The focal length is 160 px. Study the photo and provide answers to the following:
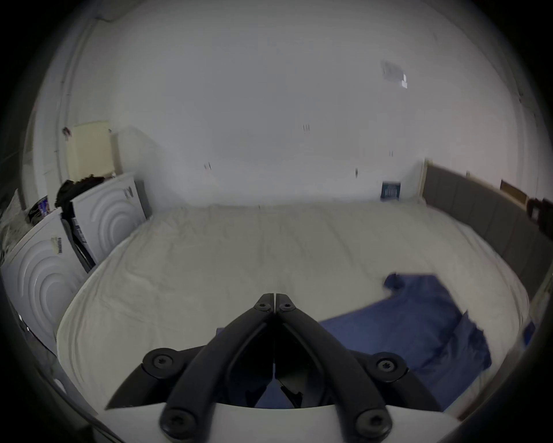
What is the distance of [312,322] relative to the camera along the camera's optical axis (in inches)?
2.82

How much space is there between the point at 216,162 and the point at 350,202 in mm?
932

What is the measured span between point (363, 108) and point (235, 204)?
1.084 m

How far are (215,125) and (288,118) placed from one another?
17.83 inches

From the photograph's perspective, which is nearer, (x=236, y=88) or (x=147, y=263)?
(x=147, y=263)

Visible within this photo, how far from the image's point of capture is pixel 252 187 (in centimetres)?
104.9

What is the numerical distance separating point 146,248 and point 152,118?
0.966 meters

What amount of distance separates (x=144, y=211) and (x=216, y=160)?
854 millimetres

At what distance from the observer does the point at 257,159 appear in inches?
38.04

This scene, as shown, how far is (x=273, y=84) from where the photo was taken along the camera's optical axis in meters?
0.753

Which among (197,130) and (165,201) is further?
(165,201)

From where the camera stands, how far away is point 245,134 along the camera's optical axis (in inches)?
35.40

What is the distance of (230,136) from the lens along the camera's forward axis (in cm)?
90.3

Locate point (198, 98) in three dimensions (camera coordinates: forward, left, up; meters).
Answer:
(0.777, 0.507, 0.798)

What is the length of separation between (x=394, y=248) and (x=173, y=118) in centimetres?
144.1

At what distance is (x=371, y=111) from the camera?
78.6 centimetres

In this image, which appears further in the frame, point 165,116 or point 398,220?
point 165,116

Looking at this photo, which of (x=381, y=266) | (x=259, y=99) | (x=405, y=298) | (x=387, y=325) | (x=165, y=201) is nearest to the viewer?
(x=387, y=325)

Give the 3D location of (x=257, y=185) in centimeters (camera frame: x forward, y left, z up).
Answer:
(104.0, 12.8, 24.0)

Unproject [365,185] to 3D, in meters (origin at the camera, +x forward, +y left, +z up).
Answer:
(1.018, -0.620, 0.254)

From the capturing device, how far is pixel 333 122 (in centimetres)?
84.5

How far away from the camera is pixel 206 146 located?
36.63 inches

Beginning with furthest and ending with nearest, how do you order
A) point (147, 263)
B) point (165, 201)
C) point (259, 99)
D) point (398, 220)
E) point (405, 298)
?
point (165, 201), point (259, 99), point (398, 220), point (147, 263), point (405, 298)
